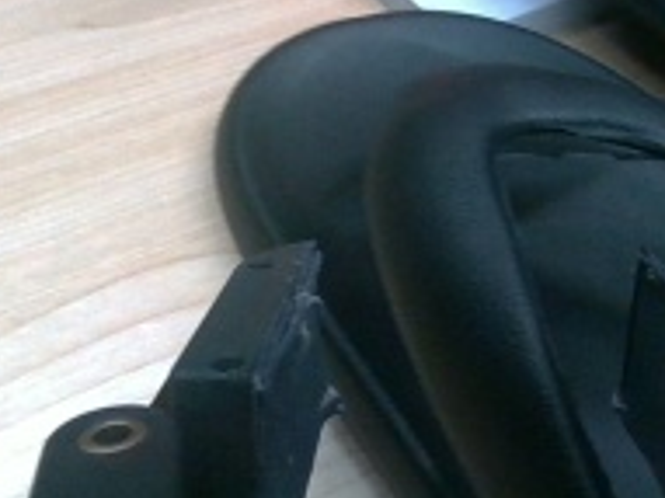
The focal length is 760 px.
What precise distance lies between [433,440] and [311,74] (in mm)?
108

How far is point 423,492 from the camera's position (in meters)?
0.145

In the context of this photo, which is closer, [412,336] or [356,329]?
[412,336]

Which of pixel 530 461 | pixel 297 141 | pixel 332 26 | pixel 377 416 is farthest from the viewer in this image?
pixel 332 26

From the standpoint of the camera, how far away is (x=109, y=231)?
19.9 cm

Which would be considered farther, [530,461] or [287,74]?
[287,74]

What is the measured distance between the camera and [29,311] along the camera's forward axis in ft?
0.609

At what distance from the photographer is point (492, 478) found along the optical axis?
3.40 inches

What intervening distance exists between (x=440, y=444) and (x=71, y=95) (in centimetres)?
15.4

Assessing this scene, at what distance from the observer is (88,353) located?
0.178m

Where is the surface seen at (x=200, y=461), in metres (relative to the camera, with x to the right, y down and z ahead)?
(-0.013, 0.021, 0.075)

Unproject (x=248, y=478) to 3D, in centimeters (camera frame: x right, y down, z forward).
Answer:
(-0.8, 2.3, 7.4)

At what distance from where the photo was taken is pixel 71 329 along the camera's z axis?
182 millimetres

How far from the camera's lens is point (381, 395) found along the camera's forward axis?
14.9cm

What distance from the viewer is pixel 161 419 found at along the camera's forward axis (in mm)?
72

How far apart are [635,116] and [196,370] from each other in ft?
0.393

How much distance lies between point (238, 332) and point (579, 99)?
9.7 centimetres

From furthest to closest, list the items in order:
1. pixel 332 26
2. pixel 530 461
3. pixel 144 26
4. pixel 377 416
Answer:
pixel 144 26, pixel 332 26, pixel 377 416, pixel 530 461

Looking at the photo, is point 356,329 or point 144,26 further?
point 144,26

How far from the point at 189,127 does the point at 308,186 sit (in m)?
0.053

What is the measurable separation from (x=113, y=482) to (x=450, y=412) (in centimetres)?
4.3

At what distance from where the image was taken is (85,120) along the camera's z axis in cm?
22.3

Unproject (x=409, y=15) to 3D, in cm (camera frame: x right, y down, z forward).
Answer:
(2.3, -6.7, 22.1)
